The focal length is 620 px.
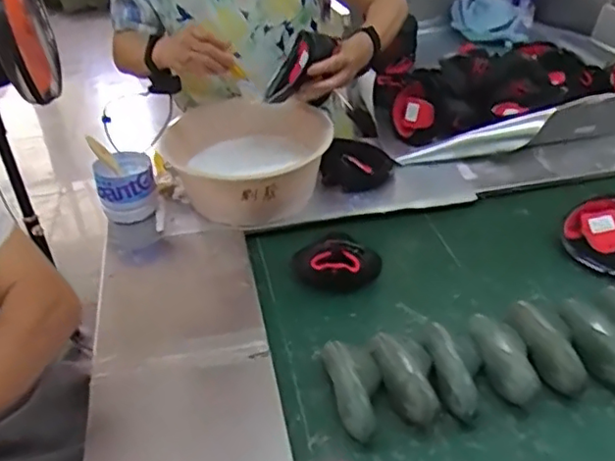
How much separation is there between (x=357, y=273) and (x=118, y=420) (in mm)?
425

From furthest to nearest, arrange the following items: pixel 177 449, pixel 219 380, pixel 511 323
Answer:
pixel 511 323, pixel 219 380, pixel 177 449

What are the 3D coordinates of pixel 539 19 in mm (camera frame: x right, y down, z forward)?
(664, -605, 1809)

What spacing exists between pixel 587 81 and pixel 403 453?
3.261ft

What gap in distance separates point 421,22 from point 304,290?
991 millimetres

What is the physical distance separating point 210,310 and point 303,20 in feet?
2.00

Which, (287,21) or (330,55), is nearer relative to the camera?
(330,55)

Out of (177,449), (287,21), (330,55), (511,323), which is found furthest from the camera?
(287,21)

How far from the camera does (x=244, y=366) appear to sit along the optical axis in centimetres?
84.3

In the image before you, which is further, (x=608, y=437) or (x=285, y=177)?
(x=285, y=177)

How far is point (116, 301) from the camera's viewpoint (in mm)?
959

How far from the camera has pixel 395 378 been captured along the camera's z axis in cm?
79.0

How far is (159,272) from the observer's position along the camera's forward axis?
1.02 meters

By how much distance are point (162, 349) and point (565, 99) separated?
35.02 inches

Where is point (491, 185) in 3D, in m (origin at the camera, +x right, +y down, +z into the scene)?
(0.347, -0.084, 1.186)

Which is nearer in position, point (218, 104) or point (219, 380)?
point (219, 380)

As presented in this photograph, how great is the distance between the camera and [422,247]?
3.444ft

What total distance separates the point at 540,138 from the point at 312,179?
469 mm

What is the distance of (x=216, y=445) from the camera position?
2.454ft

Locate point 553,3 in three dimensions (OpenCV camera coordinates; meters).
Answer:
(0.691, -0.638, 1.777)

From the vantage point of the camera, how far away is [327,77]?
1.03m

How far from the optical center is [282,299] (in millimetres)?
1005

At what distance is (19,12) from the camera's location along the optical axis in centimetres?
118.8
